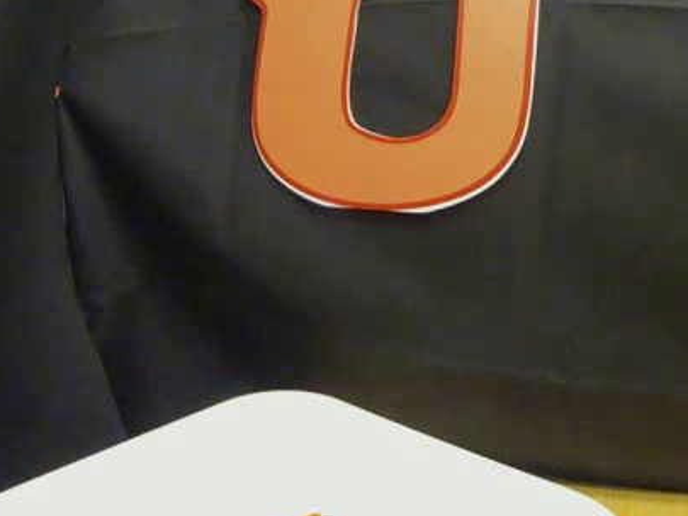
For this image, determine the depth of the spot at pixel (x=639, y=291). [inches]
14.7 in.
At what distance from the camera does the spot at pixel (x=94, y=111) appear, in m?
0.569 m.
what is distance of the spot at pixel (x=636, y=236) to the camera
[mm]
367 mm.
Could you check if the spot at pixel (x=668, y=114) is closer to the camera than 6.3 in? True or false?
False.
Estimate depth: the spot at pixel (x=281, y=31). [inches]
19.1 in.
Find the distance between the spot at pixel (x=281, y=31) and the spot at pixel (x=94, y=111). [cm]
24.8 cm.
